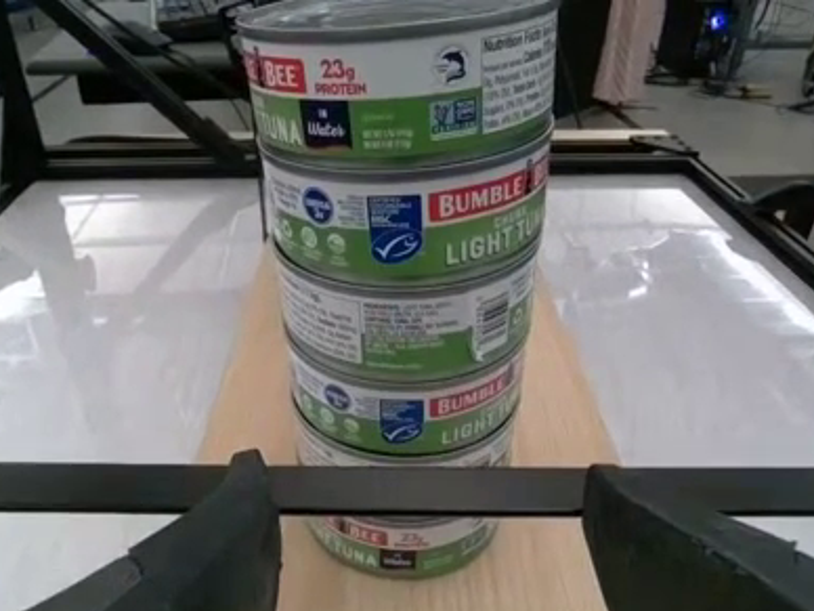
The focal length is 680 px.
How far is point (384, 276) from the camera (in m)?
0.185
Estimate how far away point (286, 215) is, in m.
0.191
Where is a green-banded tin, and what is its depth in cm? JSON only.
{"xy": [393, 82], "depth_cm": 15.5}
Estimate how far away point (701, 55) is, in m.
4.587
